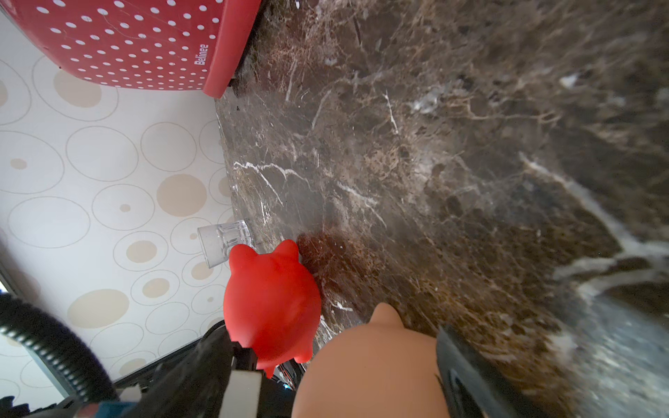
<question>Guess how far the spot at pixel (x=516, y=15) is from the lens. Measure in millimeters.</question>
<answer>89</answer>
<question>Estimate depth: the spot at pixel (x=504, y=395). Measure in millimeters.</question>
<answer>62</answer>
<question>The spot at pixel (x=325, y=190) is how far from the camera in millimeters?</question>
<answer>223</answer>
